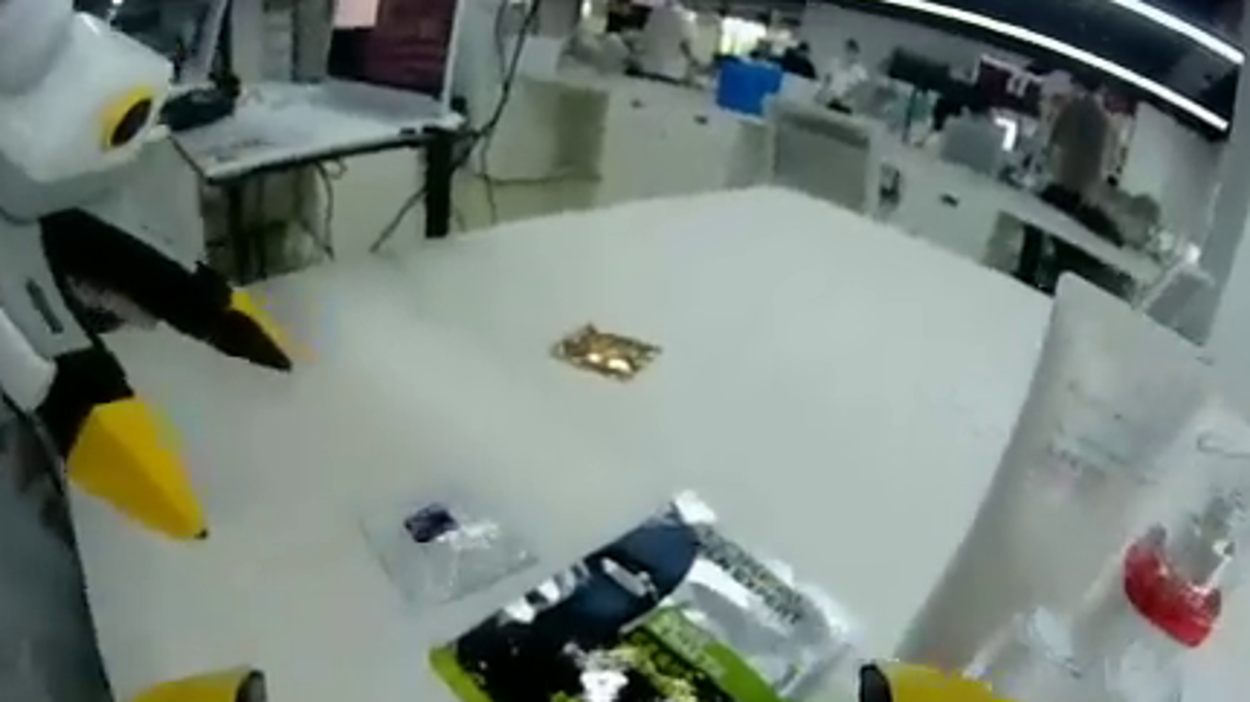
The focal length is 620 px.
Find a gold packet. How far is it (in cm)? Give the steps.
Pixel: (590, 346)
Edge pixels: (561, 340), (644, 365)
Apparent size = √((644 - 561)² + (365 - 340)²) = 87 px
True size ≈ 6.6 cm
Distance from the camera = focal length · true size / apparent size = 620 · 6.6 / 87 = 47.0 cm
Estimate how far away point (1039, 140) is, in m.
3.075
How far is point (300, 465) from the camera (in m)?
0.321
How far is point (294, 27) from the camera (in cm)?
420.4
